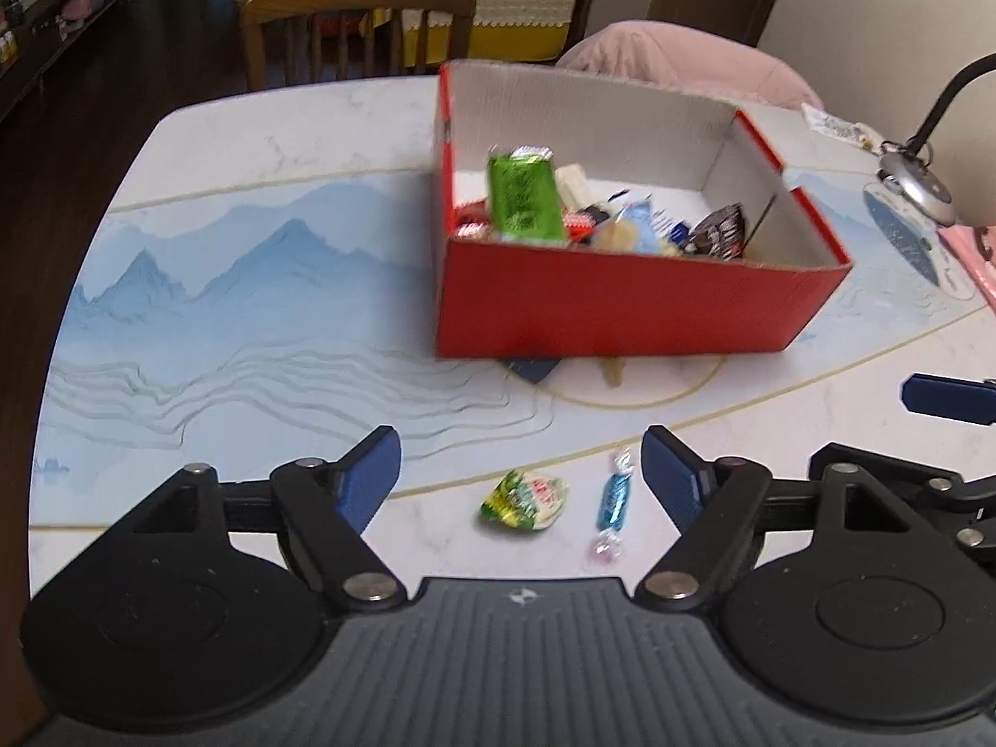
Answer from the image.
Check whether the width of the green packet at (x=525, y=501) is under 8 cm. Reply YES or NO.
YES
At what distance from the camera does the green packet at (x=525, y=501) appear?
about 26.2 cm
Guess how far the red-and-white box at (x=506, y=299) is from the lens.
about 28.4 cm
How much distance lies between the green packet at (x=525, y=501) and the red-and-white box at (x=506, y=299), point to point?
about 11.1 cm
